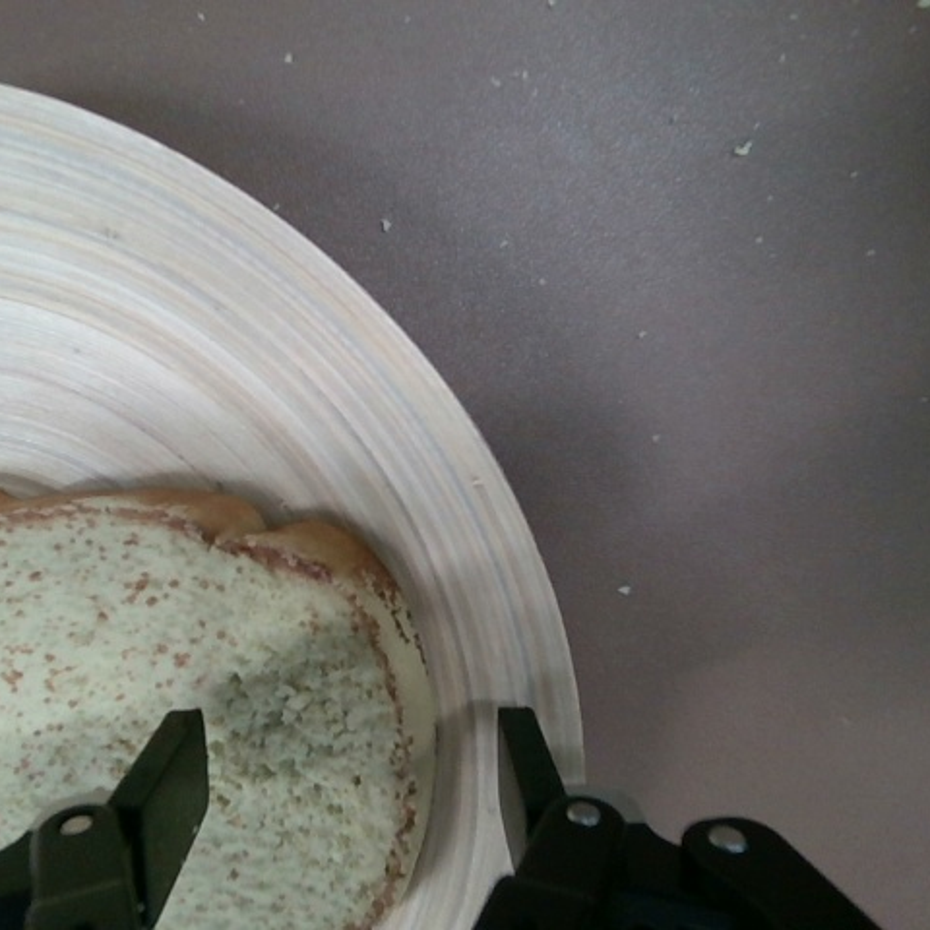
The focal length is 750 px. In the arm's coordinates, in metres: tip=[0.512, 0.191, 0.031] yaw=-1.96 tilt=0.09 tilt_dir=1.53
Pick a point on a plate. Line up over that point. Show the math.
Plate: pixel (28, 301)
Going straight down, the gripper lands at: (350, 740)
Offset right in the image ~ -0.066 m
Offset up in the image ~ 0.096 m
Image right, in the arm's axes = (cos(yaw), sin(yaw)) = (cos(-1.96), sin(-1.96)) = (-0.379, -0.925)
Image up, in the arm's axes = (-sin(yaw), cos(yaw)) = (0.925, -0.379)
Move = offset right * image right + offset up * image up = -0.066 * (-0.379, -0.925) + 0.096 * (0.925, -0.379) = (0.114, 0.025) m
Goal = tip + move = (0.512, 0.191) + (0.114, 0.025) = (0.626, 0.216) m
Length of the move = sqrt(0.114**2 + 0.025**2) = 0.117 m
Lined up before moving (within 0.02 m)? 0.117 >= 0.02, so no
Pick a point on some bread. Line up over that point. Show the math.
Bread: pixel (14, 640)
Going straight down, the gripper lands at: (350, 740)
Offset right in the image ~ -0.071 m
Offset up in the image ~ 0.024 m
Image right, in the arm's axes = (cos(yaw), sin(yaw)) = (cos(-1.96), sin(-1.96)) = (-0.379, -0.925)
Image up, in the arm's axes = (-sin(yaw), cos(yaw)) = (0.925, -0.379)
Move = offset right * image right + offset up * image up = -0.071 * (-0.379, -0.925) + 0.024 * (0.925, -0.379) = (0.049, 0.057) m
Goal = tip + move = (0.512, 0.191) + (0.049, 0.057) = (0.561, 0.248) m
Length of the move = sqrt(0.049**2 + 0.057**2) = 0.075 m
Lined up before moving (within 0.02 m)? 0.075 >= 0.02, so no
